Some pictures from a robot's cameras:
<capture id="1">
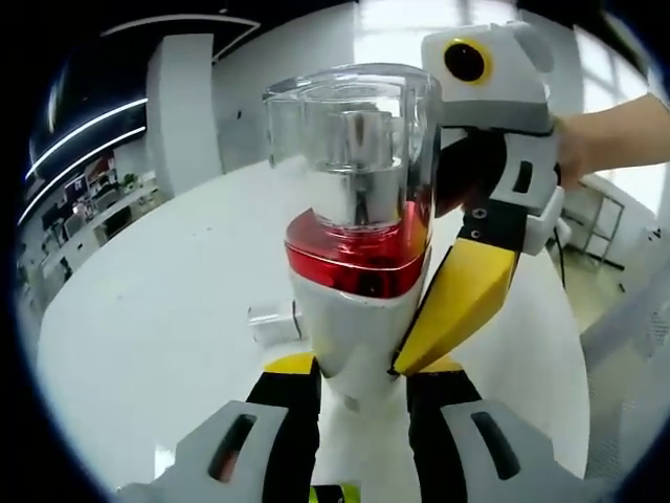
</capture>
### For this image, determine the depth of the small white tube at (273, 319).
16.1cm

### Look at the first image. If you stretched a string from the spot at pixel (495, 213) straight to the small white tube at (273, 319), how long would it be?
16.2cm

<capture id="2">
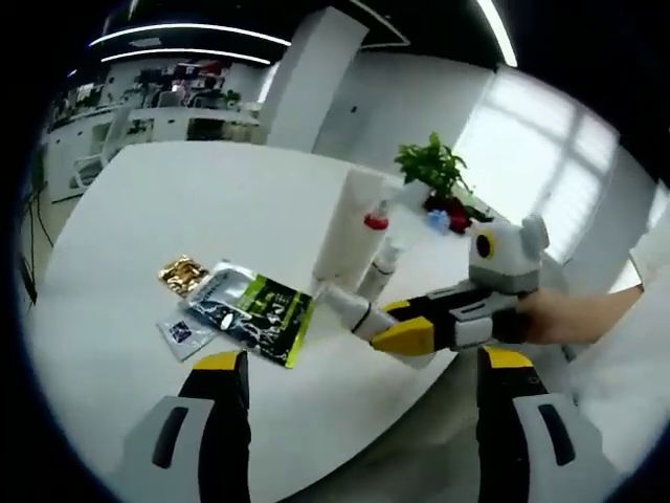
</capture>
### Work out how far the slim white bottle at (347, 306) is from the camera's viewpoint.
17.5cm

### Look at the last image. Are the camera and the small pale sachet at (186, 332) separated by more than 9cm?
yes

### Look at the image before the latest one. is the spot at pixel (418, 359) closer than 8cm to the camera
yes

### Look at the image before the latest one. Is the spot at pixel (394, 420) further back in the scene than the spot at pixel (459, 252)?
yes

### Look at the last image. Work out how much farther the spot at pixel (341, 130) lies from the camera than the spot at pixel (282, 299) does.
264.8cm

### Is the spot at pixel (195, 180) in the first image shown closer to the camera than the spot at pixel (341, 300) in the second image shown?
no

